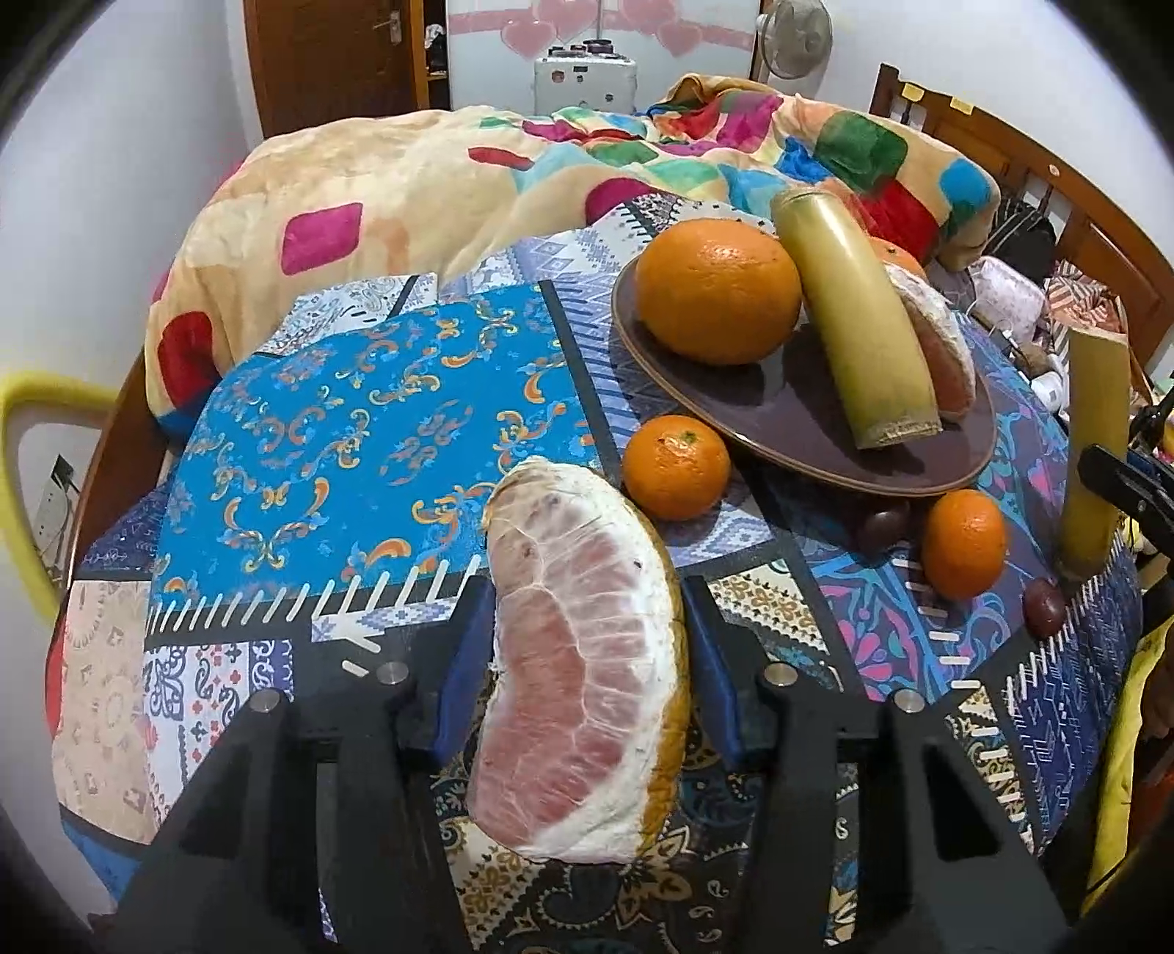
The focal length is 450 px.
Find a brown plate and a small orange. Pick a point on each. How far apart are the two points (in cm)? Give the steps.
Brown plate: at (776, 405), depth ≈ 16.6 cm
Small orange: at (674, 461), depth ≈ 12.6 cm
Gap across the image ≈ 5.5 cm
Depth gap = 16.6 - 12.6 = 4.0 cm
Total distance = sqrt(gap across the image^2 + depth gap^2) = sqrt(5.5^2 + 4.0^2) = 6.8 cm
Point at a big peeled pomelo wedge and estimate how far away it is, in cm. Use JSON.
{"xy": [580, 750], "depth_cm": 8.5}
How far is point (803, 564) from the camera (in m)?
0.132
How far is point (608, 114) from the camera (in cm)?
78.1
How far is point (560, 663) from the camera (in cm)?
9.8
